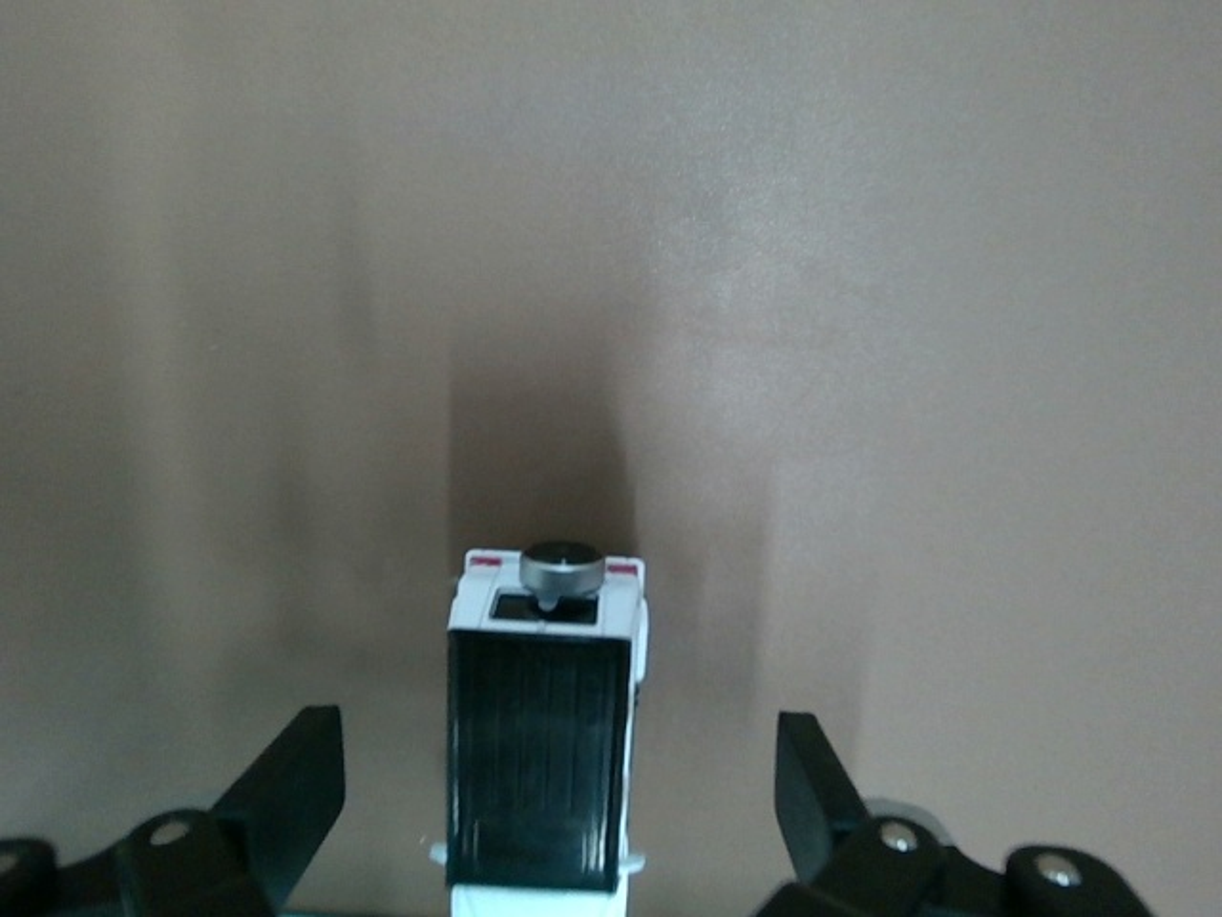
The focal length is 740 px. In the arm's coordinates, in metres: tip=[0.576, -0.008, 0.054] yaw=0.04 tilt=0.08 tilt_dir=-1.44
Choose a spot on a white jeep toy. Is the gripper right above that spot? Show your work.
White jeep toy: at (541, 755)
Spot straight below the gripper: (568, 718)
Error right in the picture ≈ -0.006 m
Error up in the picture ≈ -0.010 m
Picture right, in the arm's axes = (cos(yaw), sin(yaw)) = (cos(0.04), sin(0.04)) = (0.999, 0.040)
Picture up, in the arm's axes = (-sin(yaw), cos(yaw)) = (-0.040, 0.999)
Move = error right * picture right + error up * picture up = -0.006 * (0.999, 0.040) + (-0.010) * (-0.040, 0.999) = (-0.006, -0.010) m
Goal = tip + move = (0.576, -0.008) + (-0.006, -0.010) = (0.570, -0.018) m
Distance to move = sqrt((-0.006)^2 + (-0.010)^2) = 0.012 m
Lined up (within 0.02 m)? 0.012 < 0.02, so yes
